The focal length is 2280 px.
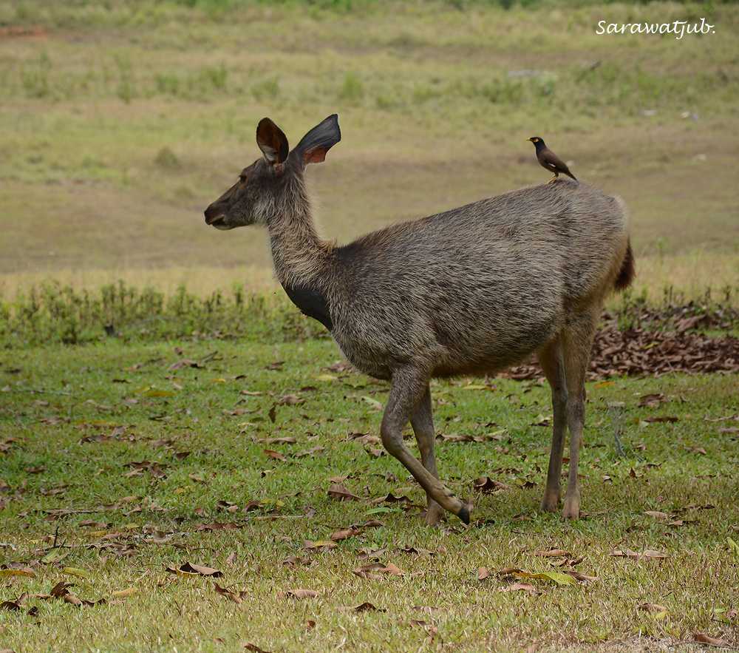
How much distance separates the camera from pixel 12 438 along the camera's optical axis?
2142 cm

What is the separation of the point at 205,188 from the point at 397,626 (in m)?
63.1

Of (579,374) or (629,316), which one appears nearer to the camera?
(579,374)

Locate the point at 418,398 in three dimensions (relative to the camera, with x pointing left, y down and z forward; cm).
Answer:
(-32, 47, 1487)

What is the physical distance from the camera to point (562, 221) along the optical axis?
1535cm

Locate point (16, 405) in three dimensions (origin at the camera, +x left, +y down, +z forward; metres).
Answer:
(3.79, 0.85, 24.52)

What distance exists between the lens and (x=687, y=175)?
71.6 m

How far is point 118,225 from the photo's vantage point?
6222cm

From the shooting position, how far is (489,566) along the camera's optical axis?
41.7 ft

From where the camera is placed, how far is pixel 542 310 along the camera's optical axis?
15.0 metres

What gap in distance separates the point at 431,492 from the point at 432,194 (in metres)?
57.5

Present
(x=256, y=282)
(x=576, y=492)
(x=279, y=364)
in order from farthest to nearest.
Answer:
1. (x=256, y=282)
2. (x=279, y=364)
3. (x=576, y=492)

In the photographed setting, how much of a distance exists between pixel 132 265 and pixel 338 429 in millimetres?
31632

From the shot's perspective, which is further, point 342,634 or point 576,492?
point 576,492

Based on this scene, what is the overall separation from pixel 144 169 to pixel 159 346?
43615mm

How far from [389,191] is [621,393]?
4869 centimetres

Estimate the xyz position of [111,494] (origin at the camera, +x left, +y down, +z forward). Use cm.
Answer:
(203, 132, 1791)

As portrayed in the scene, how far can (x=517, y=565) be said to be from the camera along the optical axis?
12.7 meters

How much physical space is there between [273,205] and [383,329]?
163 cm

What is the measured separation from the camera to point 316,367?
28.3m

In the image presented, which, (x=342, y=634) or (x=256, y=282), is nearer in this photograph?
(x=342, y=634)

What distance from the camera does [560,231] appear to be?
15.3 m

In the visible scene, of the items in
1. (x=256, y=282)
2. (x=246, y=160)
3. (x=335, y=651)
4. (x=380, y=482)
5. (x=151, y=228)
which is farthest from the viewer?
(x=246, y=160)
